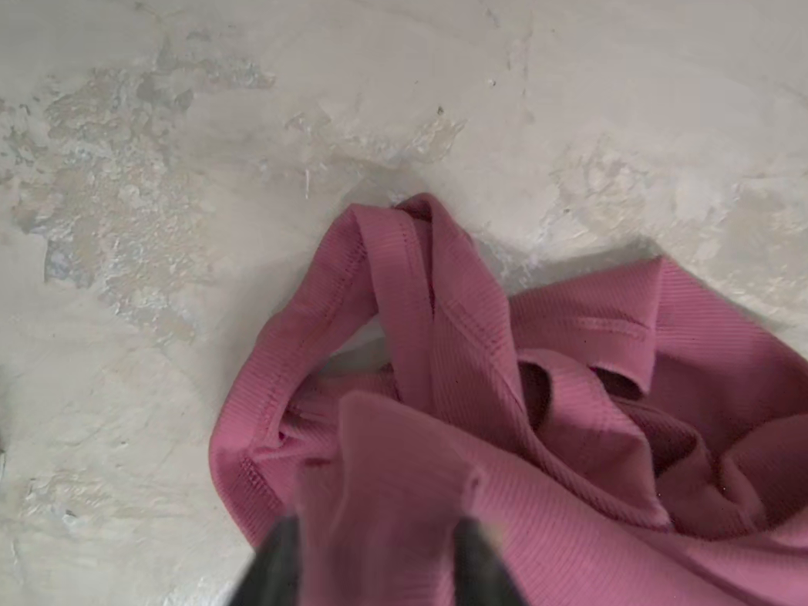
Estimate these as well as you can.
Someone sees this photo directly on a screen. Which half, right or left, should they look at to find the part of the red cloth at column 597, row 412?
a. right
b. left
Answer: a
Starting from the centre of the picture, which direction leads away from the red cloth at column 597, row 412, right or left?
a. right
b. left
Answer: b
